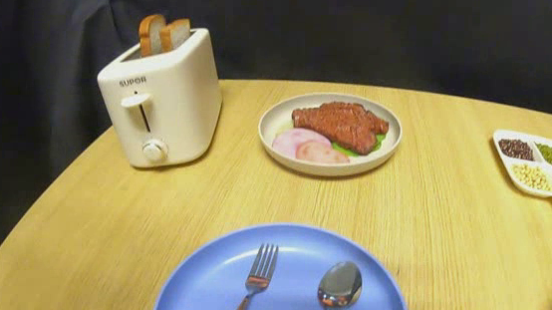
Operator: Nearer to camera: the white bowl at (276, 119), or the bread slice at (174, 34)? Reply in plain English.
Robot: That would be the bread slice.
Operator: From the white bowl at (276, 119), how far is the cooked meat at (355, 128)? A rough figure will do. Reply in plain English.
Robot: About 12 centimeters apart.
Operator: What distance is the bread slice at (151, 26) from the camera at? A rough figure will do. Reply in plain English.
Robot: The bread slice at (151, 26) sits about 34 centimeters away.
